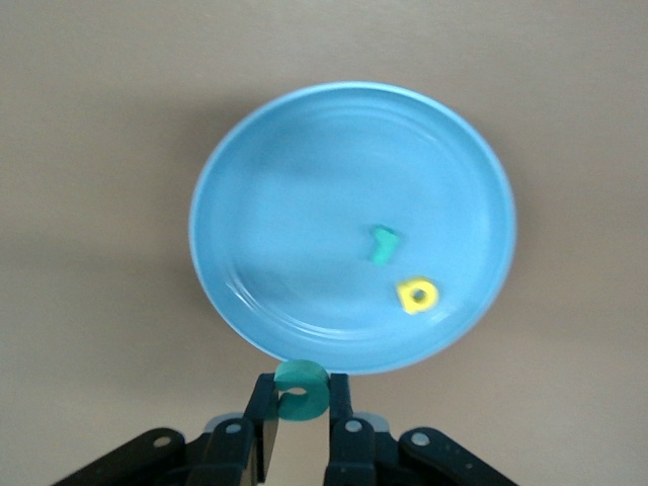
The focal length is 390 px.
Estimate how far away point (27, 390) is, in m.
0.332
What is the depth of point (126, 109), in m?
0.230
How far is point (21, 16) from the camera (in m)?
0.210
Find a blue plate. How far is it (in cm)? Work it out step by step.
Pixel: (336, 161)
Endpoints: (197, 187), (508, 265)
Apparent size = sqrt((508 - 197)**2 + (265 - 187)**2) = 321 px
True size ~ 19.4 cm
Distance from the camera = focal length * true size / apparent size = 390 * 19.4 / 321 = 23.6 cm
